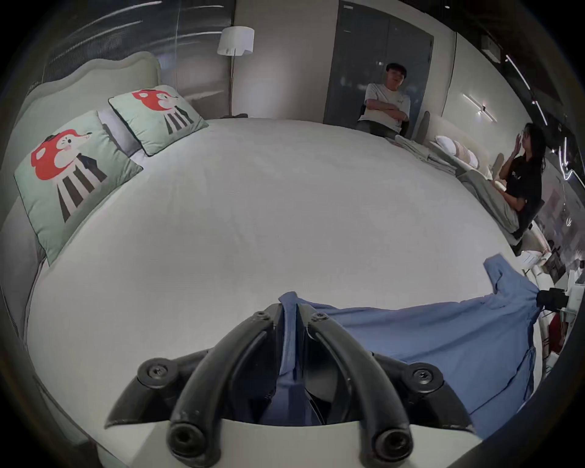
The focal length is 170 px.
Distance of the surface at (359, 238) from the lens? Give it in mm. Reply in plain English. The surface at (359, 238) sits 261 mm from the camera.
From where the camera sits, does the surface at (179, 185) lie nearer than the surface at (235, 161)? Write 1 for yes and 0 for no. 1
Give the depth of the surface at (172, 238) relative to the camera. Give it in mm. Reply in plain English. In camera coordinates, the surface at (172, 238) has a depth of 231 mm.
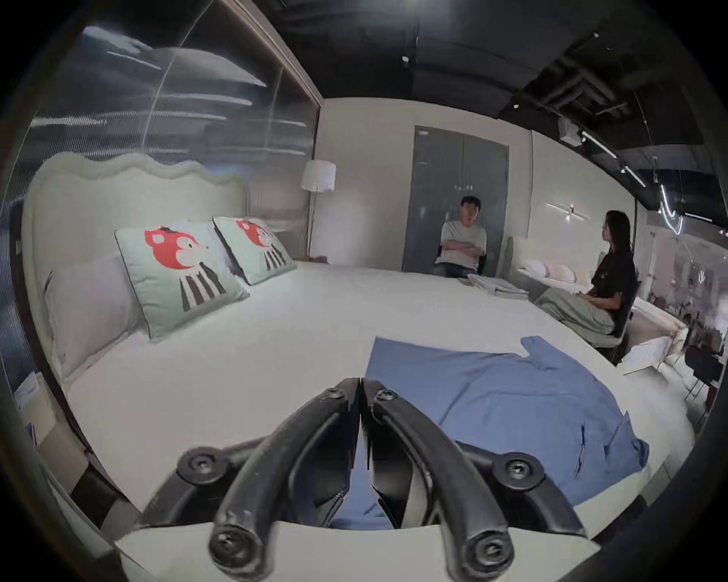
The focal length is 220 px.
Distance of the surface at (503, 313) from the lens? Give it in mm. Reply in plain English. The surface at (503, 313) sits 815 mm from the camera.
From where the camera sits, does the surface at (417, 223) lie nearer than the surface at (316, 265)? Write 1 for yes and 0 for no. 0
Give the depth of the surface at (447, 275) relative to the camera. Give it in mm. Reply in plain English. In camera coordinates, the surface at (447, 275) has a depth of 1631 mm.
